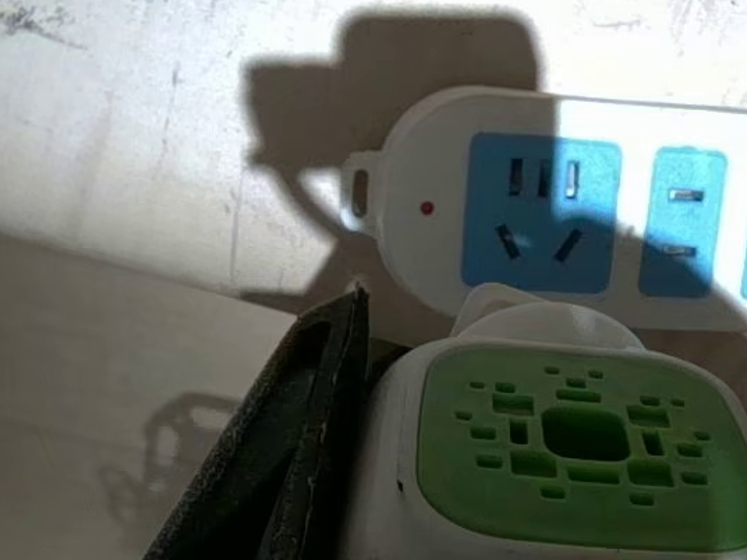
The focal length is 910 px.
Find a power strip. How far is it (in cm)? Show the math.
Pixel: (647, 211)
Edge pixels: (703, 328), (718, 109)
Apparent size = √((718 - 703)² + (328 - 109)²) = 220 px
Actual size ≈ 5.3 cm
Distance = focal length · actual size / apparent size = 910 · 5.3 / 220 = 21.9 cm
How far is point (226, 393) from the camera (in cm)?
103.3
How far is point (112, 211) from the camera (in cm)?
23.0
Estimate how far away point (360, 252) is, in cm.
23.7
